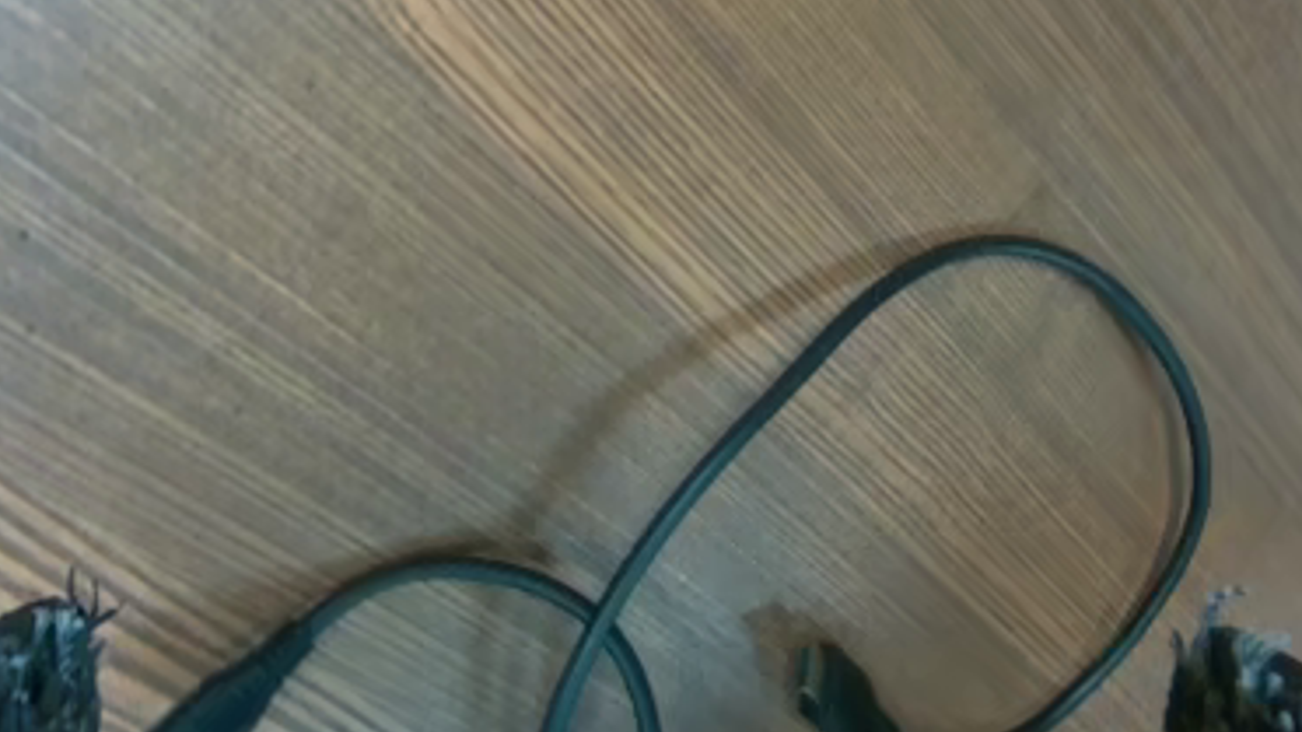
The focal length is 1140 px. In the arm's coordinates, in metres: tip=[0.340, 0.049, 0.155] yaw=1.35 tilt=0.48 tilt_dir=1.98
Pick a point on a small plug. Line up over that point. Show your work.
Small plug: at (838, 702)
Spot straight below the gripper: (348, 294)
Offset right in the picture ~ 0.132 m
Offset up in the picture ~ -0.129 m
Picture right, in the arm's axes = (cos(yaw), sin(yaw)) = (cos(1.35), sin(1.35)) = (0.219, 0.976)
Picture up, in the arm's axes = (-sin(yaw), cos(yaw)) = (-0.976, 0.219)
Move = offset right * picture right + offset up * picture up = 0.132 * (0.219, 0.976) + (-0.129) * (-0.976, 0.219) = (0.155, 0.101) m
Target = tip + move = (0.340, 0.049) + (0.155, 0.101) = (0.495, 0.150) m
Length of the move = sqrt(0.155**2 + 0.101**2) = 0.185 m
Lined up to begin with (within 0.02 m)? 0.185 >= 0.02, so no
